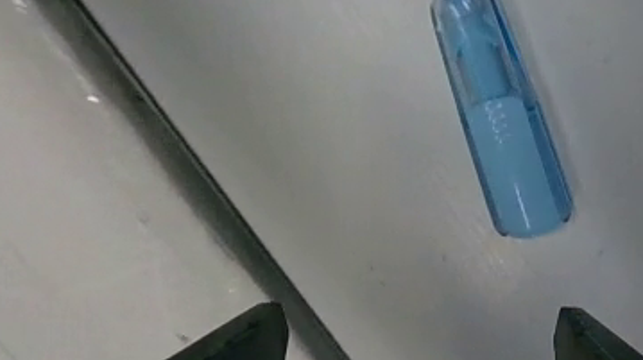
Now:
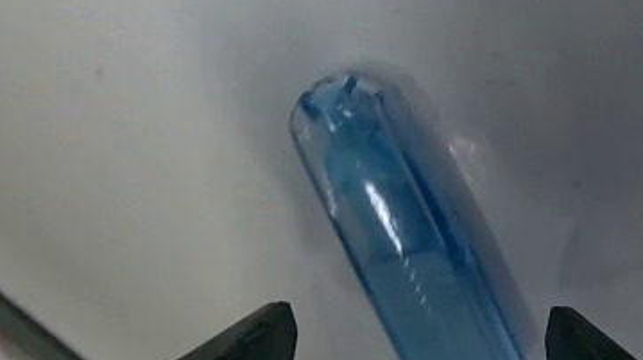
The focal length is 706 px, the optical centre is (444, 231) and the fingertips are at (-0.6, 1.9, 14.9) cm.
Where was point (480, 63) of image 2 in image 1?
out of view
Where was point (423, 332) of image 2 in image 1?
[498, 163]
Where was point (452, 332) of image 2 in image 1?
[520, 164]
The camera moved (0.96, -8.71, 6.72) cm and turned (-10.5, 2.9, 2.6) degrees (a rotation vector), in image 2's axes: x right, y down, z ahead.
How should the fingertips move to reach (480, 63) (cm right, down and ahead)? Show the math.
In image 1: out of view, so can't triangulate
Depth by eye ≈ 12.9 cm
Right of the camera = (x − centre x) × depth ÷ focal length = (480 − 444) × 12.9 ÷ 706 = 0.7 cm
Down from the camera = (y − centre y) × depth ÷ focal length = (63 − 231) × 12.9 ÷ 706 = -3.1 cm
Offset = (right, down, depth) − fingertips = (0.7, -3.1, 12.9) − (-0.6, 1.9, 14.9) = (1.3, -5.0, -2.0) cm
Is that point where the fingertips would close? no
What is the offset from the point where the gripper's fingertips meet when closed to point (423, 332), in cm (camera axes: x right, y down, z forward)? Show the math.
In image 1: (498, 163)
Lens distortion: small
Corrected for the turn = (498, 163) rotated by (10.5, -2.9, -2.6) degrees = (457, 27)
Parallax in y = 27 − 332 = -305 px
Pixels from centre = 27 − 231 = -204 px
Depth = (focal length × move down − pixels from centre × move ahead) ÷ parallax = (706 × (-8.71) − (-204) × 6.72) ÷ (-305) = (-6149.26 − (-1370.88)) ÷ (-305) = -4778.38 ÷ (-305) = 15.7 cm
Right of the camera = (x − centre x) × depth ÷ focal length = (423 − 444) × 15.7 ÷ 706 = -0.5 cm
Down from the camera = (y − centre y) × depth ÷ focal length = (332 − 231) × 15.7 ÷ 706 = 2.2 cm
Offset = (right, down, depth) − fingertips = (-0.5, 2.2, 15.7) − (-0.6, 1.9, 14.9) = (0.1, 0.3, 0.8) cm
Is that point where the fingertips would close? yes
